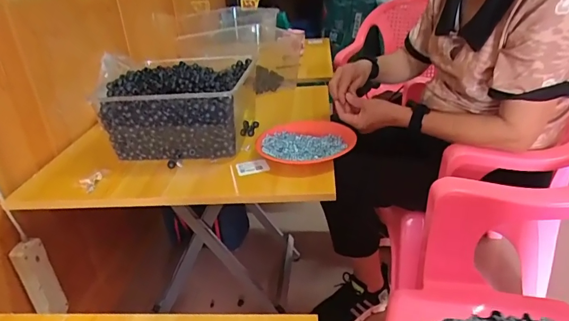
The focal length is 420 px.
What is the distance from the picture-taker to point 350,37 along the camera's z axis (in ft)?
8.709

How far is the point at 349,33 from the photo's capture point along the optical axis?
2.601 metres

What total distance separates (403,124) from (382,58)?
0.864ft

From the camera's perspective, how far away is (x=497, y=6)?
0.782 metres

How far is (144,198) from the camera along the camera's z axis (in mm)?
720

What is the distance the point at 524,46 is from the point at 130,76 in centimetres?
74.6

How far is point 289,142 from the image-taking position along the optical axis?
842mm

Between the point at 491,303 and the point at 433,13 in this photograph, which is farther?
the point at 433,13

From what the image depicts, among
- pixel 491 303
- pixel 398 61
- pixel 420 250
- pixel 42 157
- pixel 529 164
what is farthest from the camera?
pixel 398 61

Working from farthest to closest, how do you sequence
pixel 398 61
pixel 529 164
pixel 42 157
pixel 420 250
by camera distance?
1. pixel 398 61
2. pixel 420 250
3. pixel 42 157
4. pixel 529 164

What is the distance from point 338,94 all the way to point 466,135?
0.274m

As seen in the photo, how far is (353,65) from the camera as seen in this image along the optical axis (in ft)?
3.117

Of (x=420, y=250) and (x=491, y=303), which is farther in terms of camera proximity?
(x=420, y=250)

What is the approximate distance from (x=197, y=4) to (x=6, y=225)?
6.181ft

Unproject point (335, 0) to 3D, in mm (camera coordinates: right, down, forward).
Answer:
(291, -908, 2397)

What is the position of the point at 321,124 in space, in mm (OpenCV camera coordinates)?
(79, -77, 888)

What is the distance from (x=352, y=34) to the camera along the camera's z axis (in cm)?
264.8

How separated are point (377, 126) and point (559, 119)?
1.156 ft

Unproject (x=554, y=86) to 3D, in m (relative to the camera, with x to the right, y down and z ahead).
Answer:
(0.459, -0.125, 0.715)

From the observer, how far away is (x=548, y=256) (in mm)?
963

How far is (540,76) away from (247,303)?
0.869 metres

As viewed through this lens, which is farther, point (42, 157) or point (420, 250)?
point (420, 250)

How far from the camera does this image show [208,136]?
0.805 meters
